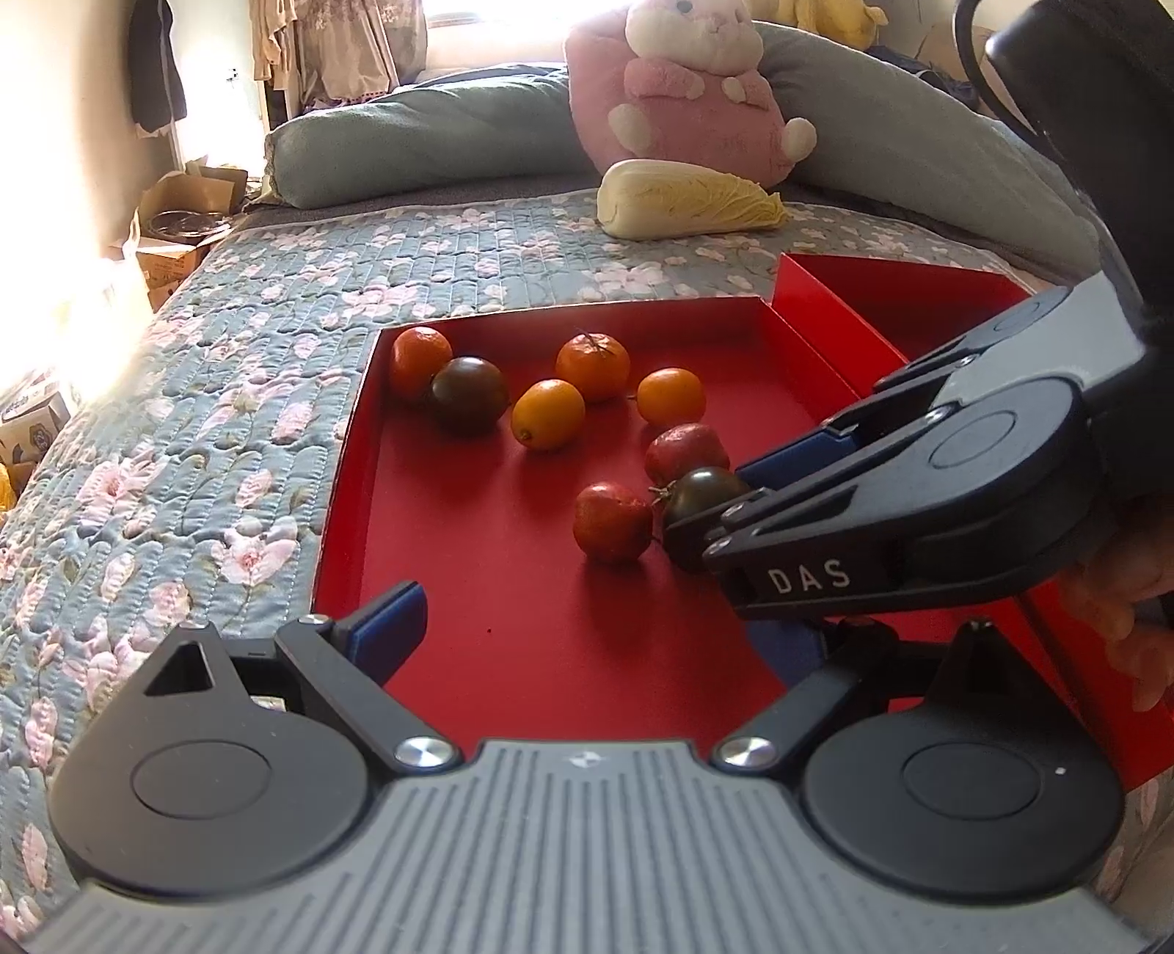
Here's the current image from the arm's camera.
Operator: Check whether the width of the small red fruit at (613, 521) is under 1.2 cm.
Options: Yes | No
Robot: No
